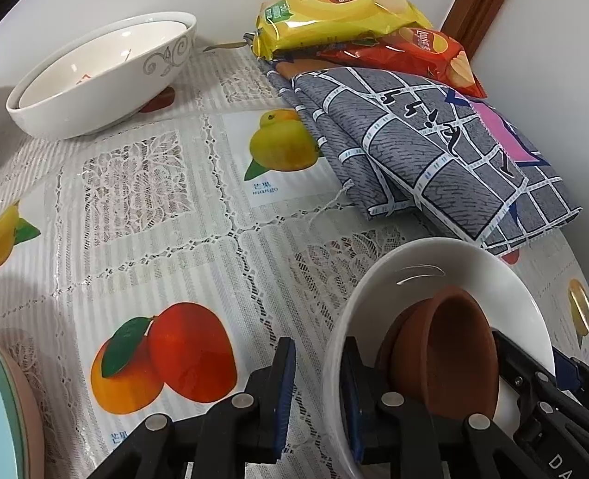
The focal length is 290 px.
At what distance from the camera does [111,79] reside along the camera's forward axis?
0.14 meters

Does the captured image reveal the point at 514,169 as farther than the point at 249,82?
No

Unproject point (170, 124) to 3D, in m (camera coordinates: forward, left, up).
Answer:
(0.202, 0.100, 0.095)

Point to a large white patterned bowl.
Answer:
[105, 68]

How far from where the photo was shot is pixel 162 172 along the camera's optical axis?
0.594 ft

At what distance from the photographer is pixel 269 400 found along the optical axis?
0.07 metres

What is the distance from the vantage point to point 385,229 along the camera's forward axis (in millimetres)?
179

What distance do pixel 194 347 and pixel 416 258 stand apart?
0.372ft

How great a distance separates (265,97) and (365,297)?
0.22 metres

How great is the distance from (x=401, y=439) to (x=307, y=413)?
79mm

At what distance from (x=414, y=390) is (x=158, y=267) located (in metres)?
0.14

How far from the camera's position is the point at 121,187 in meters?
0.17

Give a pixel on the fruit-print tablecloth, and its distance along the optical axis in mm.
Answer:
(165, 248), 154 mm

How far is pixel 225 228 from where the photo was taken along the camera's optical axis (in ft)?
0.55

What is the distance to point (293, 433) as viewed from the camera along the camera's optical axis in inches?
4.51

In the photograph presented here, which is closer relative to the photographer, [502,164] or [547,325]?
[547,325]

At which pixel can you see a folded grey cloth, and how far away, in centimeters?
(433, 147), 14.1 centimeters

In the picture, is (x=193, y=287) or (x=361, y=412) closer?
(x=361, y=412)

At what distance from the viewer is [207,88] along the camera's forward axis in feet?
0.80

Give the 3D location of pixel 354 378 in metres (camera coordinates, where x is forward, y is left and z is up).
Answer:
(0.077, -0.018, -0.042)
